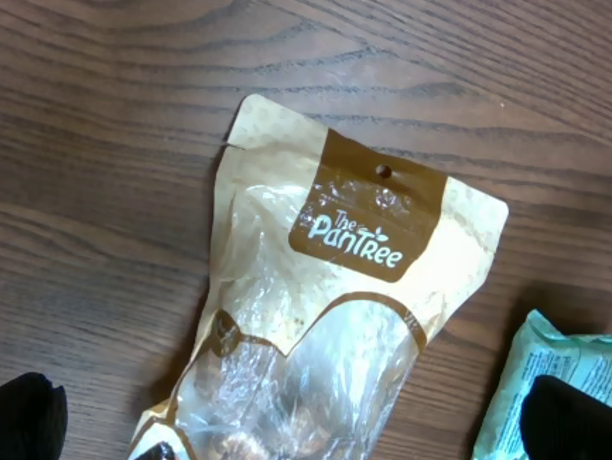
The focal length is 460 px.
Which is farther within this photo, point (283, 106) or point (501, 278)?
point (501, 278)

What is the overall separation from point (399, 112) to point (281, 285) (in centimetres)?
10.4

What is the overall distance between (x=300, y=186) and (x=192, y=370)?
101mm

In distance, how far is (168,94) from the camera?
20.9 cm

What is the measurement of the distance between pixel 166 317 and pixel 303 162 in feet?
0.353

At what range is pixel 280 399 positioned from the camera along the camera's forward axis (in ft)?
0.737

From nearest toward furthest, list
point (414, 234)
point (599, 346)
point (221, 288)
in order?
point (221, 288) < point (414, 234) < point (599, 346)

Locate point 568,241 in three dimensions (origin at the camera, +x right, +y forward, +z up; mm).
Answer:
(153, 276, -7)

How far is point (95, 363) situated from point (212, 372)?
70 mm

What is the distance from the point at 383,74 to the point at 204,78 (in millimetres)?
87

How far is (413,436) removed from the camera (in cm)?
29.1

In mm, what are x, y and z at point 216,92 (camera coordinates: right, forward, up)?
(-42, 213, 64)

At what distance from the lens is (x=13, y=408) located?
0.250ft

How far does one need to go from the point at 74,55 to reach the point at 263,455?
8.28 inches

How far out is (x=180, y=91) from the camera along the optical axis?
209 mm

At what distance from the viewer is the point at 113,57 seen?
0.200 metres

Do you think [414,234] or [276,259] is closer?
[276,259]

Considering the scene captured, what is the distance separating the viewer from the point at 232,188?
0.206 metres

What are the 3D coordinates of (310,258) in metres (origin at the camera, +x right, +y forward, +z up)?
(0.002, 0.222, -0.014)

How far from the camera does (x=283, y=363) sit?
0.725ft

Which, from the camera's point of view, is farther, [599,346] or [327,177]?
[599,346]

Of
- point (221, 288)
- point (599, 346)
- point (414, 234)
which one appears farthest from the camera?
point (599, 346)

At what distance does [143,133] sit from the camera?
0.690ft
